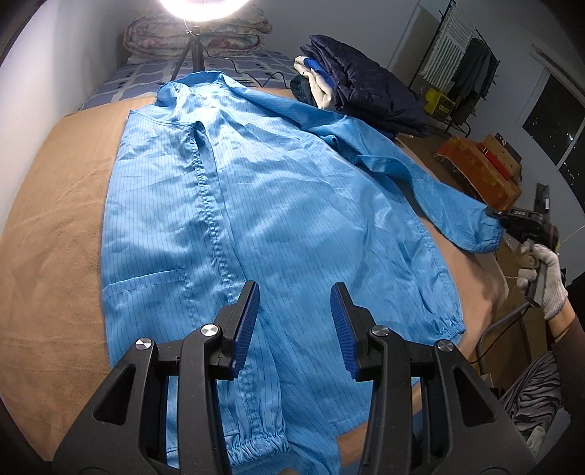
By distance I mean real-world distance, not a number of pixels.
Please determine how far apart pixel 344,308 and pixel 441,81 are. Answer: 2504 millimeters.
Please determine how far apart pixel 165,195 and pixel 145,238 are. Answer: 68 millimeters.
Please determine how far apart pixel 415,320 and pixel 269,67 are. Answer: 1087 millimeters.
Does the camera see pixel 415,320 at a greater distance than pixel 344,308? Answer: Yes.
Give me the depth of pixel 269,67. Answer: 838 millimeters.
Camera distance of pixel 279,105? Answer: 430 millimeters.
